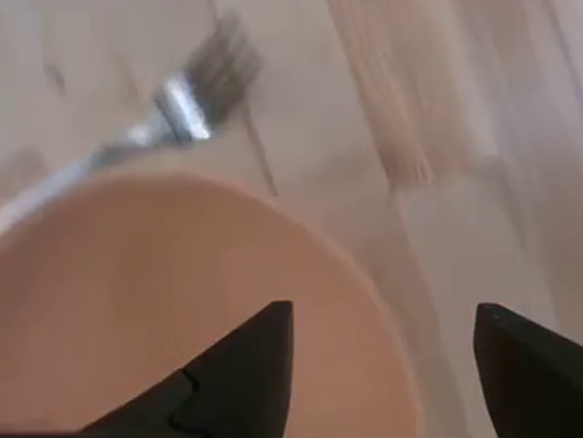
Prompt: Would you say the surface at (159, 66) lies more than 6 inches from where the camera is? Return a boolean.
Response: True

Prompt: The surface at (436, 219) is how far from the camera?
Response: 9.2 inches

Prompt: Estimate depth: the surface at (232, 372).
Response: 2.9 inches

